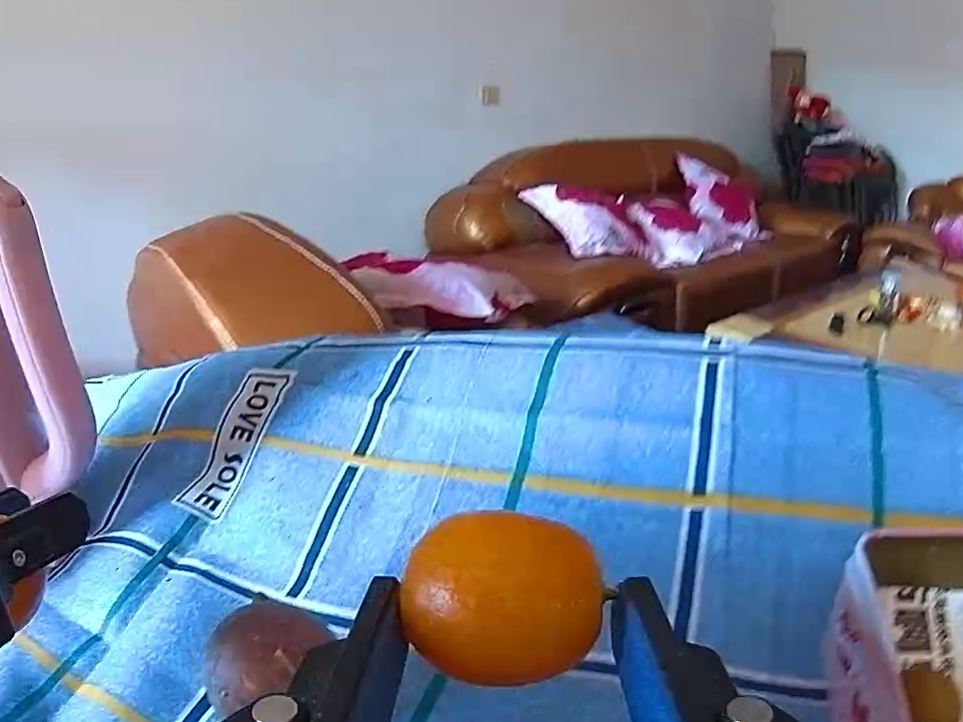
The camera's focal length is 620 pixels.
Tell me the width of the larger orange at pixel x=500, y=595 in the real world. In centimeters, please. 3.6 centimeters
